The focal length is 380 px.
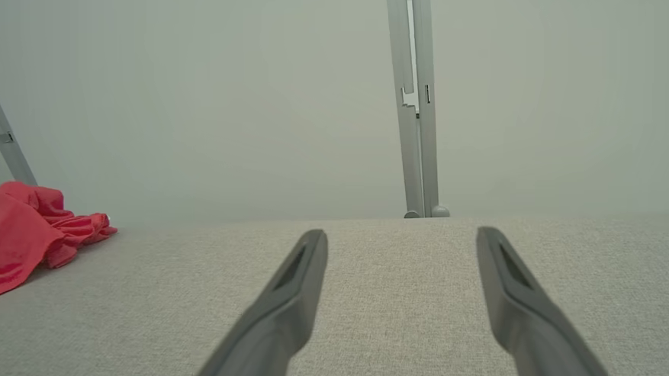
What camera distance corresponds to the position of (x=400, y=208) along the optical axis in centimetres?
82.5

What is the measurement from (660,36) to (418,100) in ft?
1.405

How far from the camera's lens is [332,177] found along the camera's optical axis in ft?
2.757

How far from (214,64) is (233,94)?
67 mm

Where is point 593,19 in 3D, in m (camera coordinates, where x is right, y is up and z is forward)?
(0.440, 0.291, 0.599)

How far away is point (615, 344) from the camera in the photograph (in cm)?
24.3

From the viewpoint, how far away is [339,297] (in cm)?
35.0

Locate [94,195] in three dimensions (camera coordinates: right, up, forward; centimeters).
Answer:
(-60.3, -2.2, 104.0)

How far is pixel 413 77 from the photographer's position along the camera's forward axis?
724mm

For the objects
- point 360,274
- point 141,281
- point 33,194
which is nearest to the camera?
point 360,274

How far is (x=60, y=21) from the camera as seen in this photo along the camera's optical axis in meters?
0.875

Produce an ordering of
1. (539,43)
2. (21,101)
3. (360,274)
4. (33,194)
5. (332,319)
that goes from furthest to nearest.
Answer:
(21,101)
(539,43)
(33,194)
(360,274)
(332,319)

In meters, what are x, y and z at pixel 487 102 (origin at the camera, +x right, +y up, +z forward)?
(0.293, 0.165, 0.701)

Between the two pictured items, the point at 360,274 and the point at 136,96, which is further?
the point at 136,96

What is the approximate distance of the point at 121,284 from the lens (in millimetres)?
449

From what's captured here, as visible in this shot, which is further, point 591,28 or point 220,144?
point 220,144

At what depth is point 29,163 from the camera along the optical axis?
3.475ft

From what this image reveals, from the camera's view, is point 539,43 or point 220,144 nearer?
point 539,43

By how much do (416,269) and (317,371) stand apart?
0.475 feet

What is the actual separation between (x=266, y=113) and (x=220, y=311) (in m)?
0.538

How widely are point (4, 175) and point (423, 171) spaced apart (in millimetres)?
1050

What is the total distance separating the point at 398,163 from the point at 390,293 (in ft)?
1.572

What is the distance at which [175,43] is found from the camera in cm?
82.4
